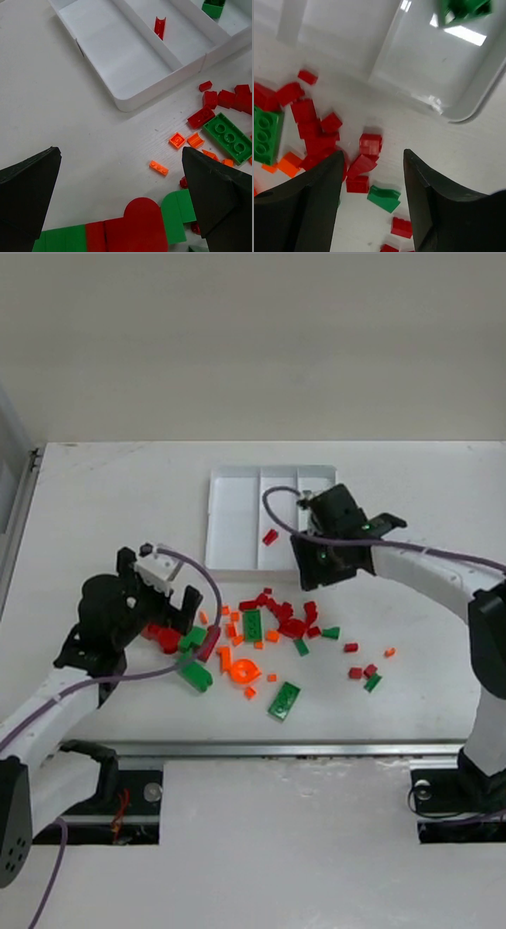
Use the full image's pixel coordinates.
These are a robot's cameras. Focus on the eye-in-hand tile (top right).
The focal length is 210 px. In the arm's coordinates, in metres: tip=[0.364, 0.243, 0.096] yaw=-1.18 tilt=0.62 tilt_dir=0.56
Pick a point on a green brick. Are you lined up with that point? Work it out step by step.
Green brick: at (463, 9)
Where the gripper would land if lowered vertically: (383, 130)
Offset right in the picture ≈ 0.061 m
Offset up in the picture ≈ 0.097 m
Picture right, in the arm's axes = (cos(yaw), sin(yaw)) = (cos(-1.18), sin(-1.18)) = (0.381, -0.925)
Picture up, in the arm's axes = (-sin(yaw), cos(yaw)) = (0.925, 0.381)
Move = offset right × picture right + offset up × picture up = 0.061 × (0.381, -0.925) + 0.097 × (0.925, 0.381) = (0.113, -0.019) m
New position = tip + move = (0.364, 0.243) + (0.113, -0.019) = (0.477, 0.224) m
Length of the move = √(0.113² + (-0.019)²) = 0.115 m
Lined up (within 0.02 m)? 0.115 ≥ 0.02, so no
